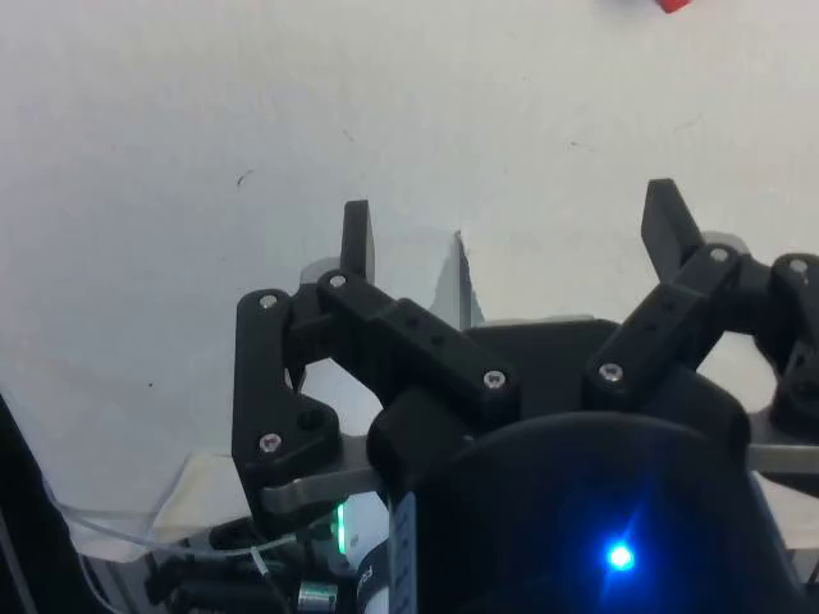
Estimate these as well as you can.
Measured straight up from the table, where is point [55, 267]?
Its height is 0.0 centimetres.
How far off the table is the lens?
The camera is at 48.1 centimetres.
